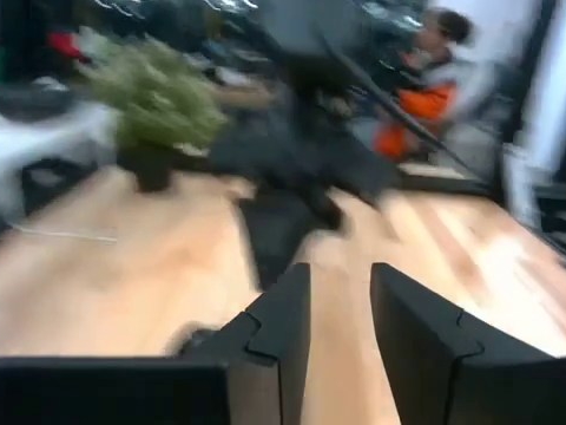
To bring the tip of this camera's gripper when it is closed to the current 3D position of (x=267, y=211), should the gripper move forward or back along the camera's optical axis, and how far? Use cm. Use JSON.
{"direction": "forward", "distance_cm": 20.4}

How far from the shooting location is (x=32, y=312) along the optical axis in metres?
0.35

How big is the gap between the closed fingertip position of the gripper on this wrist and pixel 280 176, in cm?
19.9

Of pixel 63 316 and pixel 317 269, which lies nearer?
pixel 63 316

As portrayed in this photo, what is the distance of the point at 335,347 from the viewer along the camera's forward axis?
0.33 m

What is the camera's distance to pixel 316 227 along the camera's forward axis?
0.35 metres

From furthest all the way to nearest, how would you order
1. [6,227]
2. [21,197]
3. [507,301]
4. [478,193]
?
[478,193]
[21,197]
[6,227]
[507,301]

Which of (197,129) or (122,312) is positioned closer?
(122,312)

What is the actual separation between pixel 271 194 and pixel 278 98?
7.7cm

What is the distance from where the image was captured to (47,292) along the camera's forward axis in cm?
37.5

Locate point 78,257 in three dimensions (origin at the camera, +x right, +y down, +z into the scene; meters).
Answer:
(-0.225, 0.050, 0.434)

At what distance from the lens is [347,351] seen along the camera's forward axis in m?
0.32

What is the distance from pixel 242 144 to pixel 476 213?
1.764ft

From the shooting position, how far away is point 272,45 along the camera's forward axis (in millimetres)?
255

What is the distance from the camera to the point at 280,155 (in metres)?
0.29

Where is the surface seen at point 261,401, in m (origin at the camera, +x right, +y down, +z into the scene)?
(-0.003, 0.023, 0.046)

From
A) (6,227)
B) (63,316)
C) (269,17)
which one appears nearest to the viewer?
(269,17)

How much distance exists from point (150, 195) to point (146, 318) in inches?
12.05

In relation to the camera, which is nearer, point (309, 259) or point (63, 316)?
point (63, 316)

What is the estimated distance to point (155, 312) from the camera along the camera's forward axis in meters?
0.36

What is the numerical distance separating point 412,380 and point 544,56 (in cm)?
74.3

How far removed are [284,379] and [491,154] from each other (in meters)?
0.76

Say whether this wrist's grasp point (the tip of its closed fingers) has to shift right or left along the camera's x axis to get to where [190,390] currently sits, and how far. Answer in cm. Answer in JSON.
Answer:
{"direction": "left", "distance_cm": 2.6}

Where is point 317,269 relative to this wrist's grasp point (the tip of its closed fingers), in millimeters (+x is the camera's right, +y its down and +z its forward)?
(24, 46, 336)

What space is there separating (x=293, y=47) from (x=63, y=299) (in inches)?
12.05

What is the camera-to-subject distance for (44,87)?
1.287 feet

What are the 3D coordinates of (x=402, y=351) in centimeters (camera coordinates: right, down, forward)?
(2.5, 2.9, 7.9)
